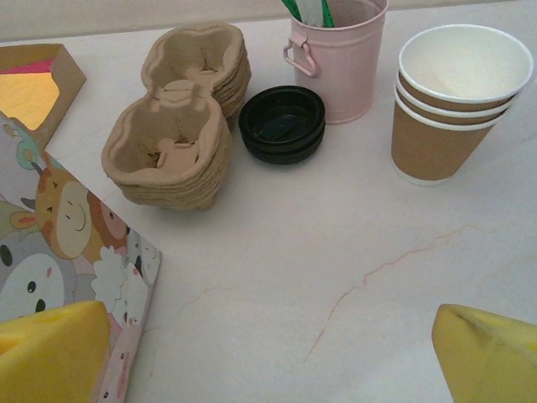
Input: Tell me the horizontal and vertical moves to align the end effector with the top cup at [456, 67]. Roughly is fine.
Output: 16 centimeters to the right; 5 centimeters up
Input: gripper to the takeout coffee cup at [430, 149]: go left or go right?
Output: right
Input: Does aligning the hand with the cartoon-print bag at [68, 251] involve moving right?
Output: no
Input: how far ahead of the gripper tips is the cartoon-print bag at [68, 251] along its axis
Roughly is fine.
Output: about 8 centimeters
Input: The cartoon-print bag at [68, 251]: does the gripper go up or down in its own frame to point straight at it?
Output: down
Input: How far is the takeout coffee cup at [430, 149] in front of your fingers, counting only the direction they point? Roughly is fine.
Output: about 19 centimeters
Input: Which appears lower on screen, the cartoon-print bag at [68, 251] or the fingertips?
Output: the fingertips
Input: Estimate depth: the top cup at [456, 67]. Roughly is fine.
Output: about 28 centimeters
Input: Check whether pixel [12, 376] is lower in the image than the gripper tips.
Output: yes
